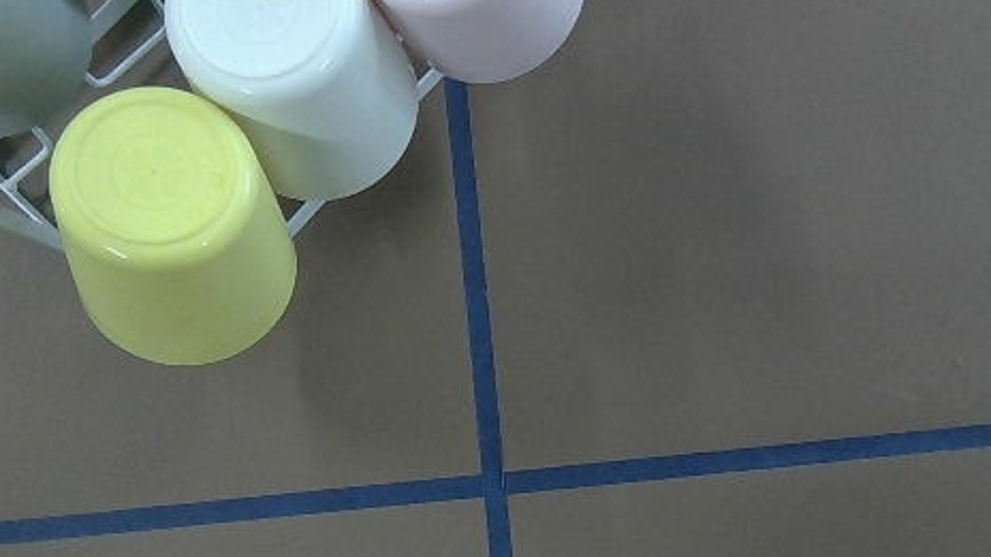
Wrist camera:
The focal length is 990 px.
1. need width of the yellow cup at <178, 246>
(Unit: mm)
64 mm.
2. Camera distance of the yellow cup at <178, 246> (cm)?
28.3 cm.
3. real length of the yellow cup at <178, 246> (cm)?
9.4 cm.
